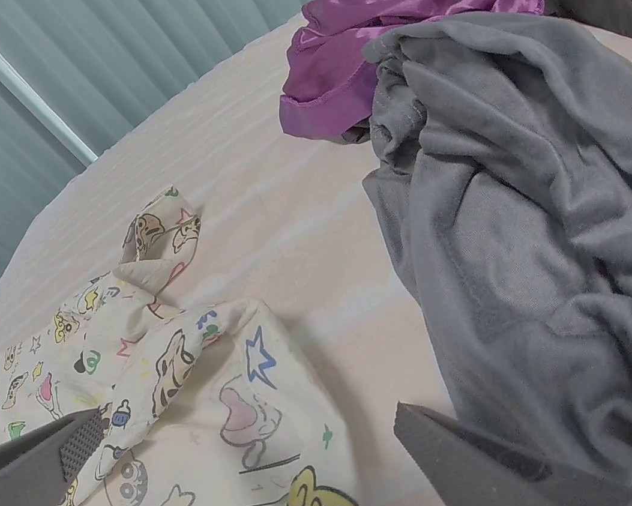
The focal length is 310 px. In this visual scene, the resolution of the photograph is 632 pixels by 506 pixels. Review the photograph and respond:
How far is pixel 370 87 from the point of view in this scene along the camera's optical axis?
196 mm

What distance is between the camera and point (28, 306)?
348mm

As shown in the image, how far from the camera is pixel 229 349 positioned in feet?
0.497

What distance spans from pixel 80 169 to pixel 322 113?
1494 millimetres

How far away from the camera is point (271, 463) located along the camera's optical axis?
0.112 meters

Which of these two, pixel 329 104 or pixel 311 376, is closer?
pixel 311 376

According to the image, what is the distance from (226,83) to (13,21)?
114.7 cm

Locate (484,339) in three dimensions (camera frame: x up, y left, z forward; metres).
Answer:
(-0.027, -0.055, 0.095)

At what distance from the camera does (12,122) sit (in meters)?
0.898

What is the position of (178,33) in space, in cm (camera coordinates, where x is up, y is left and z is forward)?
(94.3, 53.2, 106.0)

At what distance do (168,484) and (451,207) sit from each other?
18.0 centimetres

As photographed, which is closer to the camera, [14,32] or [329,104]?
[329,104]

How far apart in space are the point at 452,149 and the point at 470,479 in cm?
12.1

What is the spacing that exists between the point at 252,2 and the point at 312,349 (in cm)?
151.3

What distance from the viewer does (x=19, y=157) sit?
0.994 m

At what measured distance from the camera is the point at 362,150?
0.752 feet

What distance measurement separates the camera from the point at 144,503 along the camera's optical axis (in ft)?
0.363

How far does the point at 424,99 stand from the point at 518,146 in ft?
0.154

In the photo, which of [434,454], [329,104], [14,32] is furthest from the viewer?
[14,32]

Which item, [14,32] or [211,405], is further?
[14,32]

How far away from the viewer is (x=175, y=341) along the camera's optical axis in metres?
0.146

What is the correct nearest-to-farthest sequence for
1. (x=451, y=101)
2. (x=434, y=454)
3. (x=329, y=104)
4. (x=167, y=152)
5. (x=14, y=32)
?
1. (x=434, y=454)
2. (x=451, y=101)
3. (x=329, y=104)
4. (x=167, y=152)
5. (x=14, y=32)

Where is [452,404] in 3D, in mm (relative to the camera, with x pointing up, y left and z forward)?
(-54, -52, 106)
